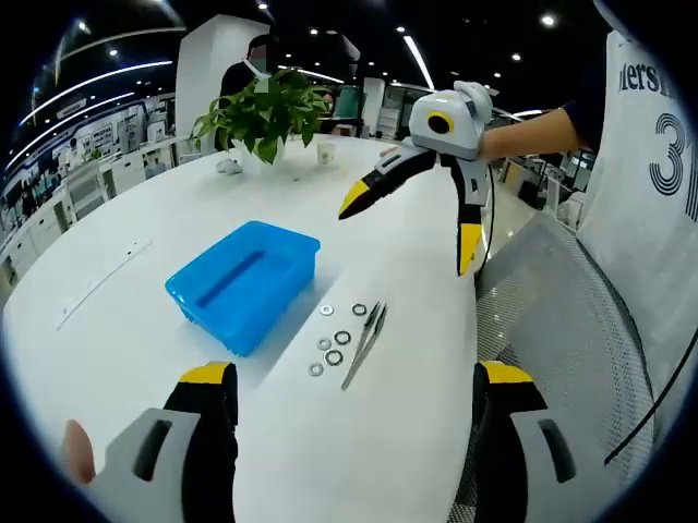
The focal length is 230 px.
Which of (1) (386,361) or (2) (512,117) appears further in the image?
(2) (512,117)

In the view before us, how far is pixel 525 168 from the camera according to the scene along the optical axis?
3731mm

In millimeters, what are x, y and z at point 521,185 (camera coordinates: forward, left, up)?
(3840, -3646, 1705)

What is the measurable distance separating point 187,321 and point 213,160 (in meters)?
0.932

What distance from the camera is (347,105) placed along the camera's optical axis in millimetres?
1488

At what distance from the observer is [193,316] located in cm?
17.5

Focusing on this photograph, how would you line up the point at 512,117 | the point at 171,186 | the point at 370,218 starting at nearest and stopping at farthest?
the point at 370,218 → the point at 171,186 → the point at 512,117

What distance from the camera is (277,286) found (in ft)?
0.722

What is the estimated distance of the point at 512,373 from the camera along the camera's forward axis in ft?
0.262

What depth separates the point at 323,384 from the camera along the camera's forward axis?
19.6cm

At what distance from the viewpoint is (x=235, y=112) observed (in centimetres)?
45.3

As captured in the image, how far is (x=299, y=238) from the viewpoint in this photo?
0.293m

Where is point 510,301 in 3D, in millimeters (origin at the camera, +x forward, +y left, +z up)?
(274, -226, -54)

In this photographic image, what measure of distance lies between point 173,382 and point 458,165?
0.379m

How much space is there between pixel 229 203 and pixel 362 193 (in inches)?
15.40

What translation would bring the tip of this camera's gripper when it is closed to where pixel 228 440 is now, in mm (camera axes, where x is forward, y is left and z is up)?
(-61, 48, -4)

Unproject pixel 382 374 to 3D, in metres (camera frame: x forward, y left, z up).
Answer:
(0.210, -0.028, -0.110)

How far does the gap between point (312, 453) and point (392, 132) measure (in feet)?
22.717

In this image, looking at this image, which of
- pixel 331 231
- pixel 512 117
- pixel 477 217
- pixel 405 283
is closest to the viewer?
pixel 477 217

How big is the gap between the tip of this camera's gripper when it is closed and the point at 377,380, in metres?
0.106

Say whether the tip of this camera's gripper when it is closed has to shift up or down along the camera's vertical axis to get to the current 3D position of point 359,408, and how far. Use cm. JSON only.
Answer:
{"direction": "down", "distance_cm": 7.1}

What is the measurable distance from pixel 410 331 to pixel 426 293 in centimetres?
7.6

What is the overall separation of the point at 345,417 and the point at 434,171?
1.042 metres

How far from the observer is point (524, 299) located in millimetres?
251

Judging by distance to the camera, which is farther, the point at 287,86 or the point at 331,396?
the point at 287,86

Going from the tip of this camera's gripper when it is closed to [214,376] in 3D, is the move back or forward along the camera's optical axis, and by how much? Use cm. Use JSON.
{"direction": "back", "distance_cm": 3.7}

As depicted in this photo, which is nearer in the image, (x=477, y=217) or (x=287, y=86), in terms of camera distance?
(x=477, y=217)
